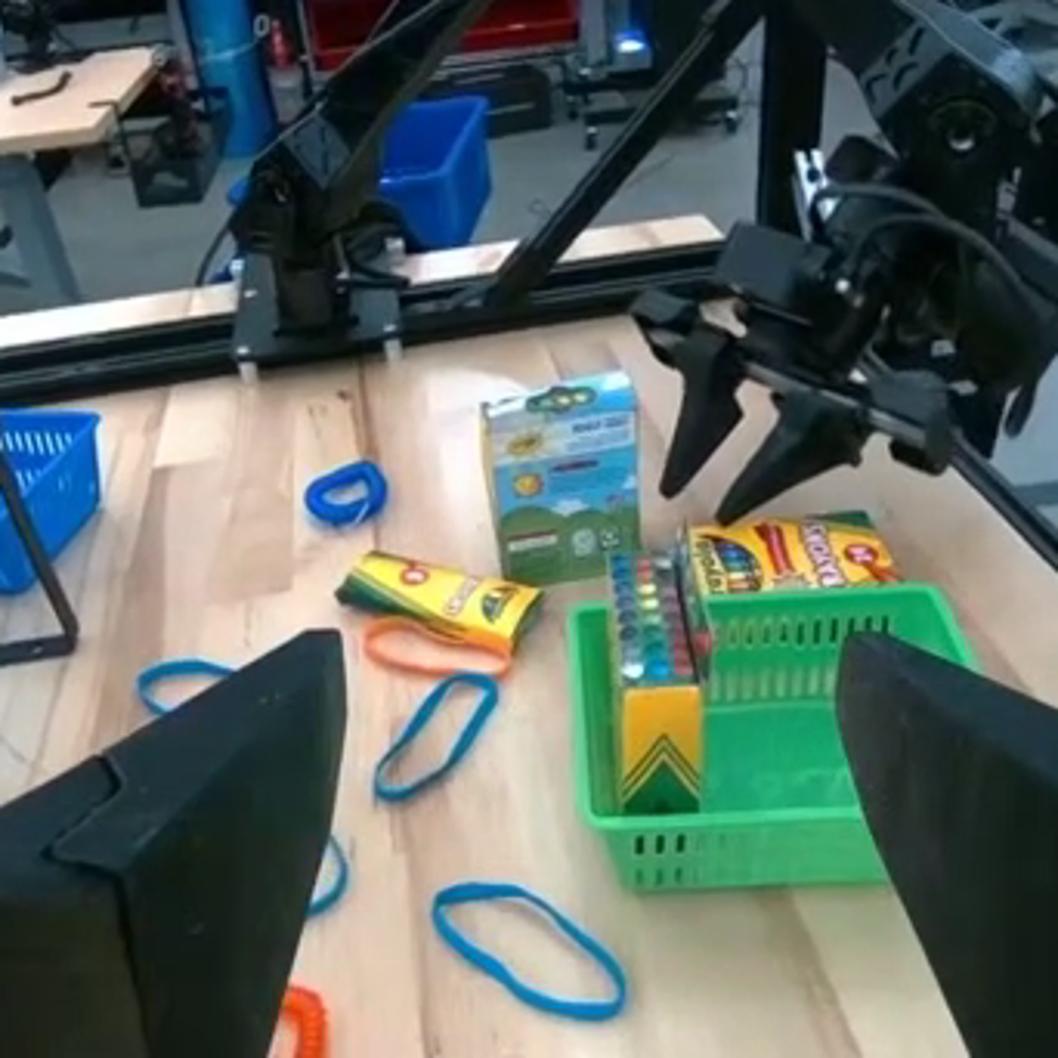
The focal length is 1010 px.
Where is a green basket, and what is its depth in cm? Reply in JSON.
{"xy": [771, 830], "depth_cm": 34.1}
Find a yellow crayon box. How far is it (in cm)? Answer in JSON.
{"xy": [477, 610], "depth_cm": 48.2}
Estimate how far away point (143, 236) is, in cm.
300.9
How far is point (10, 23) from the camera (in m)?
2.048
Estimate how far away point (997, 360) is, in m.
0.502
